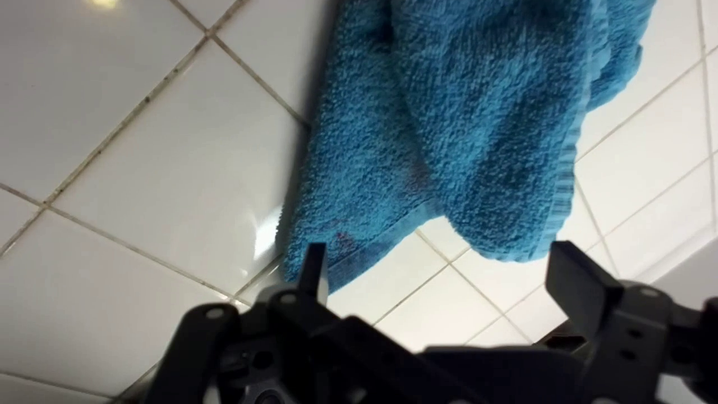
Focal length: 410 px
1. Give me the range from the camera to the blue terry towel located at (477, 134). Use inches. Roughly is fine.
about 8 inches
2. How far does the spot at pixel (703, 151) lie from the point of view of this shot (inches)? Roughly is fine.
about 14 inches
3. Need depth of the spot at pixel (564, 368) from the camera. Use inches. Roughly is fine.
about 4 inches
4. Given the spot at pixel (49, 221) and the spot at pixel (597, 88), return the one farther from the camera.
the spot at pixel (597, 88)
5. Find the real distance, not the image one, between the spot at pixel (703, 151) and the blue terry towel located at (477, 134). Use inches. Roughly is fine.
about 11 inches
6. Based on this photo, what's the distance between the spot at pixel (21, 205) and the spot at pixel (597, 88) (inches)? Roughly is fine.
about 12 inches
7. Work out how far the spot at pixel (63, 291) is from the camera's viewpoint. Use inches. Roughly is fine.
about 9 inches
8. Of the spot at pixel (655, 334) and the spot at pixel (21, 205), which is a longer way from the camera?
the spot at pixel (21, 205)
